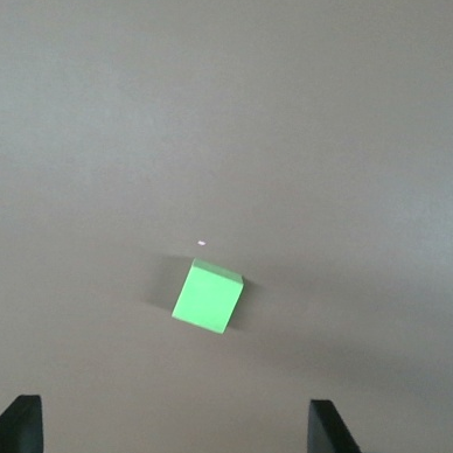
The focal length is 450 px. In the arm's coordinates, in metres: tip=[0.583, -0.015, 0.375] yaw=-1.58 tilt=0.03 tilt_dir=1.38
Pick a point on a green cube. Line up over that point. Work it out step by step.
Green cube: at (213, 287)
Where the gripper would land: (205, 283)
Error right in the picture ≈ 0.009 m
Error up in the picture ≈ -0.005 m
Picture right, in the arm's axes = (cos(yaw), sin(yaw)) = (cos(-1.58), sin(-1.58)) = (-0.009, -1.000)
Picture up, in the arm's axes = (-sin(yaw), cos(yaw)) = (1.000, -0.009)
Move = error right * picture right + error up * picture up = 0.009 * (-0.009, -1.000) + (-0.005) * (1.000, -0.009) = (-0.005, -0.009) m
Goal = tip + move = (0.583, -0.015) + (-0.005, -0.009) = (0.578, -0.024) m
Length of the move = sqrt((-0.005)^2 + (-0.009)^2) = 0.010 m
Lined up before the move (within 0.02 m)? 0.010 < 0.02, so yes
